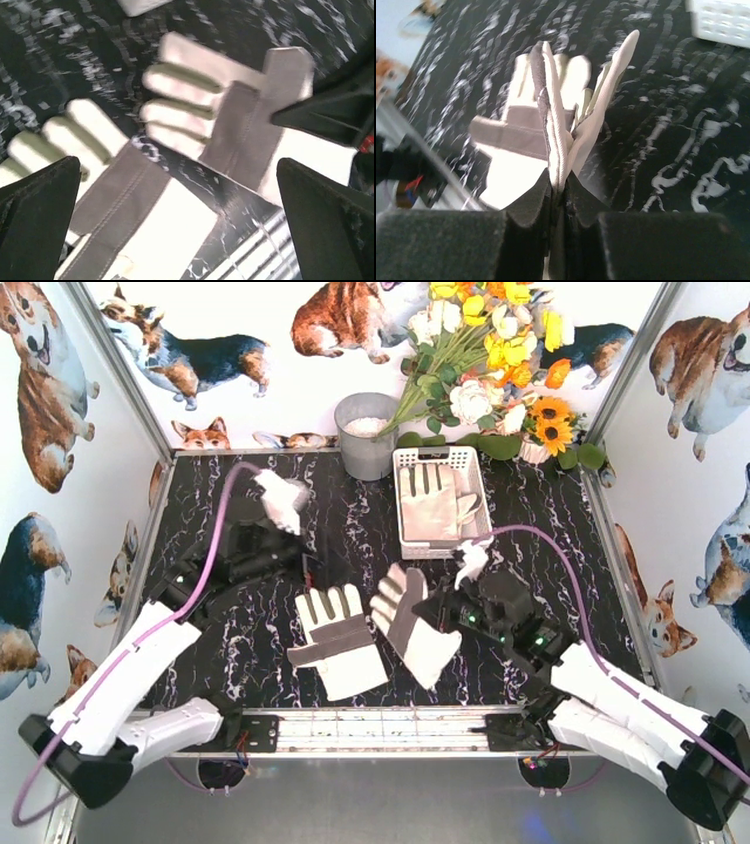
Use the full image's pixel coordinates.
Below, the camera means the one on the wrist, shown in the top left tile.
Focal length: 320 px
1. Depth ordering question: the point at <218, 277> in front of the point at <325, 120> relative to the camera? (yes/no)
no
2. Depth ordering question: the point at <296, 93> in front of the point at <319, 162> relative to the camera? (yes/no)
yes
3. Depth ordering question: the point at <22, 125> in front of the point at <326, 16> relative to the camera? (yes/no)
yes
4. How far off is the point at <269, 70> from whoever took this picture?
0.301 m
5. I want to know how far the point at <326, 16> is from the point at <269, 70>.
0.373 m
